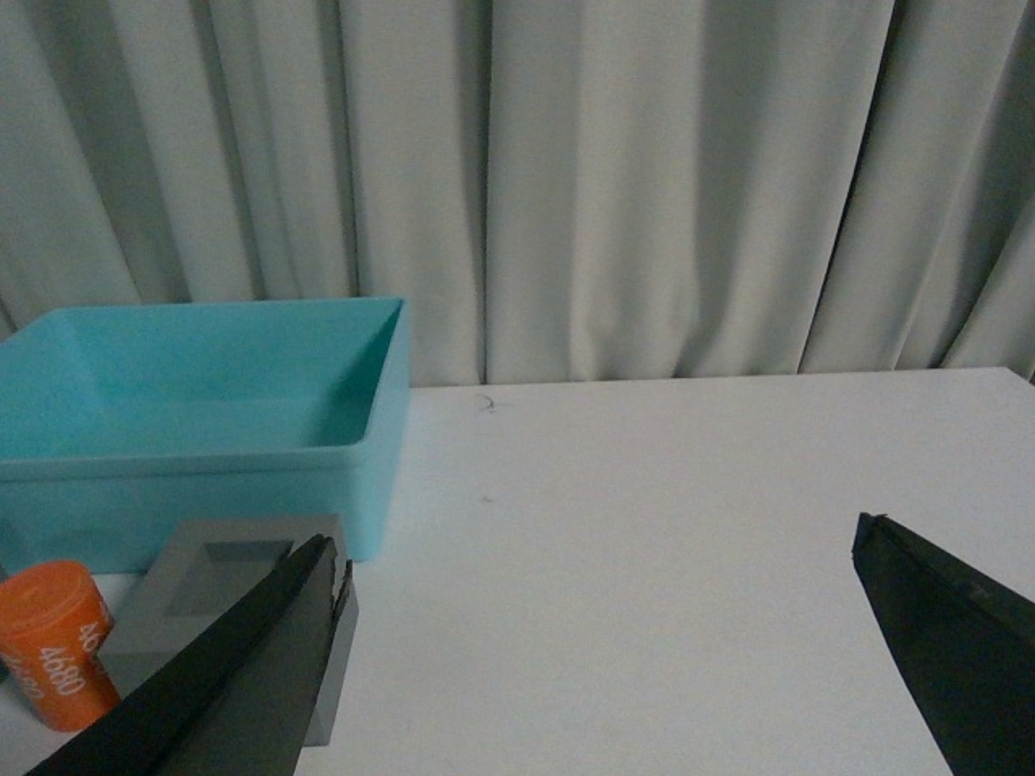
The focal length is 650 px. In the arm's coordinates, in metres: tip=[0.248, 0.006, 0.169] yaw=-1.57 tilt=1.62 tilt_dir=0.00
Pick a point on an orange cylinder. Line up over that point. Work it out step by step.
Orange cylinder: at (55, 621)
Where the gripper would land: below the picture
Error right in the picture ≈ -0.234 m
Error up in the picture ≈ 0.144 m
Picture right, in the arm's axes = (cos(yaw), sin(yaw)) = (cos(-1.57), sin(-1.57)) = (0.001, -1.000)
Picture up, in the arm's axes = (-sin(yaw), cos(yaw)) = (1.000, 0.001)
Move = error right * picture right + error up * picture up = -0.234 * (0.001, -1.000) + 0.144 * (1.000, 0.001) = (0.144, 0.234) m
Goal = tip + move = (0.248, 0.006) + (0.144, 0.234) = (0.392, 0.240) m
Distance to move = sqrt(0.144^2 + 0.234^2) = 0.275 m
Lined up to begin with (within 0.02 m)? 0.275 >= 0.02, so no
